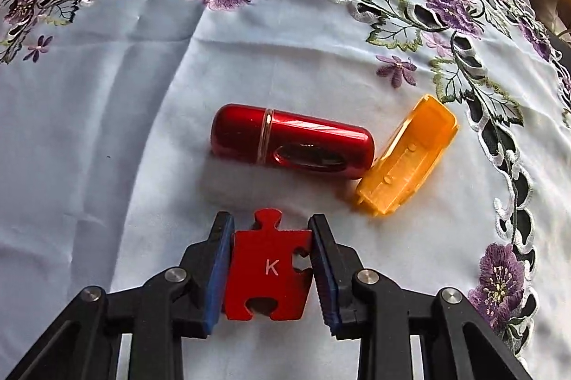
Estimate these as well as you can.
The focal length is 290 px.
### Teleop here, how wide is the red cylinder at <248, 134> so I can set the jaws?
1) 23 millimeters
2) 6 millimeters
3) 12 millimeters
1)

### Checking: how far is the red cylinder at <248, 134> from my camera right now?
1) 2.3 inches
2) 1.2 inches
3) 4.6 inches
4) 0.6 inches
3)

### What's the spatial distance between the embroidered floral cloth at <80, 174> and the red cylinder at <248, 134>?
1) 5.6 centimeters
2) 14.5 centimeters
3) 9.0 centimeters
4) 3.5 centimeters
3)

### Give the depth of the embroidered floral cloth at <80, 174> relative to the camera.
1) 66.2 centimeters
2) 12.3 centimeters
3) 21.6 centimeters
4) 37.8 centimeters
2)

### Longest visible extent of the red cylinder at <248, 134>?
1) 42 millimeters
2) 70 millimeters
2)

